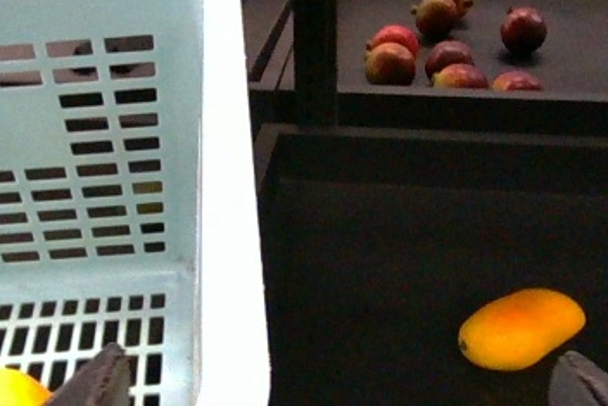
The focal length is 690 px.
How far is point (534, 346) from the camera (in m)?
0.572
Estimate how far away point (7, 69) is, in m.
0.351
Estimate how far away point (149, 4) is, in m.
0.337
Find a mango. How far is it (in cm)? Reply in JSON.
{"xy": [520, 327], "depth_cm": 57.6}
